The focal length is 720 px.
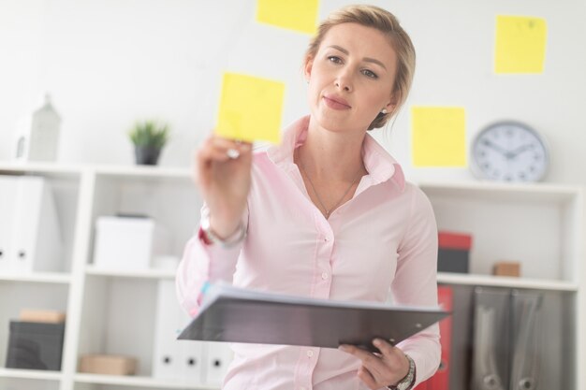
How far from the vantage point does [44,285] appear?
233cm

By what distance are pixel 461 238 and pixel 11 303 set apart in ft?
4.68

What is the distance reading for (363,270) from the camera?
3.29 ft

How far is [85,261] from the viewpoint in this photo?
2338mm

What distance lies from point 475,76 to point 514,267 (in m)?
0.71

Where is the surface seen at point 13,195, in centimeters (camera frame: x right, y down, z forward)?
(-92, 0, 237)

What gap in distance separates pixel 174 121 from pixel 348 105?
5.16 feet

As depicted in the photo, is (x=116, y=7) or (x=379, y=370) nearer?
(x=379, y=370)

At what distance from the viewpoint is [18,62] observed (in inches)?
99.3

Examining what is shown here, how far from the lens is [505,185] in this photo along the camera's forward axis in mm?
2318

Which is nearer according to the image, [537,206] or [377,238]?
[377,238]

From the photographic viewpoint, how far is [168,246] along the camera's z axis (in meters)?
2.42

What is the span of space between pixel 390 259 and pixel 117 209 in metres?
1.57

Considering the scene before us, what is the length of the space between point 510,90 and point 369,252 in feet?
5.21

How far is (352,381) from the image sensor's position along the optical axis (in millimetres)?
1006

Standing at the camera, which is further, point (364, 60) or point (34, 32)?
point (34, 32)

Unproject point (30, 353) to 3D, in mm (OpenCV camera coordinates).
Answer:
(-808, 490, 2225)

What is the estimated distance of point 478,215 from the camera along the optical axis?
2486 millimetres

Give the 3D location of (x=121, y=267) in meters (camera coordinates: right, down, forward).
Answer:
(-0.56, 0.24, 2.36)

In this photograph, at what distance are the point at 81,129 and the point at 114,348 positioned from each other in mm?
782

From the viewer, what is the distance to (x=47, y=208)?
2395 mm
